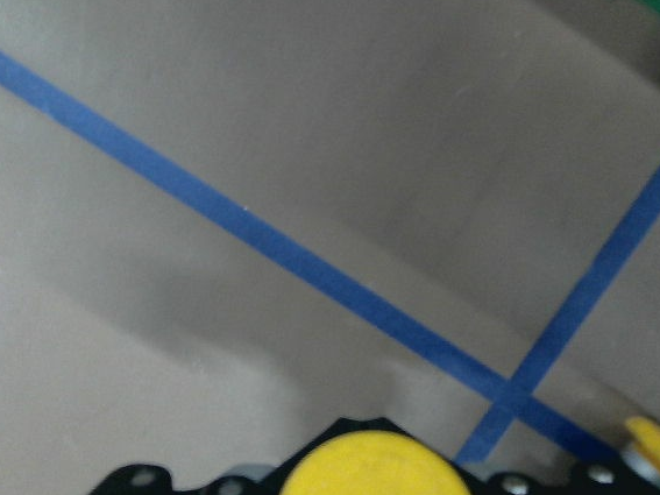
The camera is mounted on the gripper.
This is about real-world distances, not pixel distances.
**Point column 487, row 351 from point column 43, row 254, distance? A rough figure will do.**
163 mm

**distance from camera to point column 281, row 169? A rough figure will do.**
187 mm

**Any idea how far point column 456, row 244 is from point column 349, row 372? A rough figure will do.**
60 mm

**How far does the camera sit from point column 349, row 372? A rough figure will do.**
196 mm

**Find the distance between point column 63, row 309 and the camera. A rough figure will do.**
195 mm

